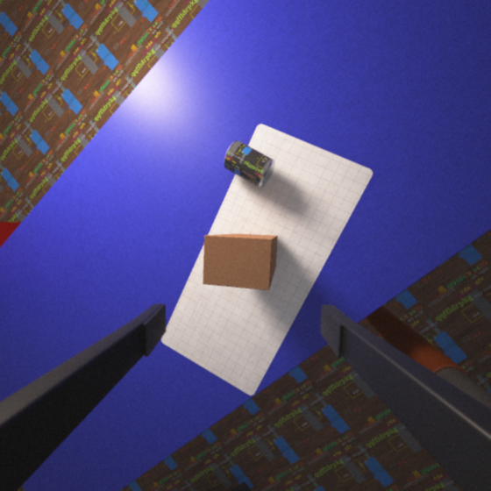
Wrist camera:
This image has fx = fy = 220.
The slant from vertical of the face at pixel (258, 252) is 90 deg.
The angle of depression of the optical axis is 79 deg.
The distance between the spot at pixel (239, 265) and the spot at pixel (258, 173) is 25.5 cm.
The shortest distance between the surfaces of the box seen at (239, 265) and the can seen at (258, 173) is 11.8 cm.
